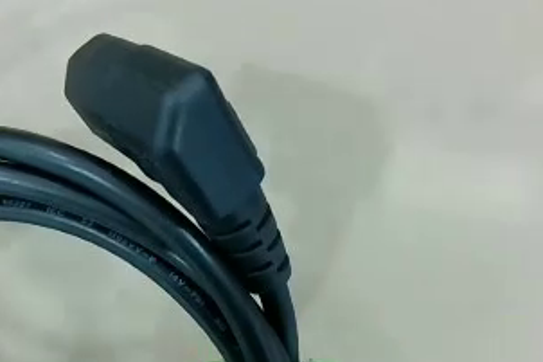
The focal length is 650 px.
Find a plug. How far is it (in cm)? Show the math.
Pixel: (151, 103)
Edges: (162, 185), (235, 112)
Size in pixels = sqrt((235 - 162)^2 + (185 - 112)^2) = 103 px
Physical size: about 1.7 cm
Depth = focal length * physical size / size in pixels = 650 * 1.7 / 103 = 10.7 cm
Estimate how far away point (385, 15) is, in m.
0.182
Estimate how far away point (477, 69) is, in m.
0.188
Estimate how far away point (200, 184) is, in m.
0.105
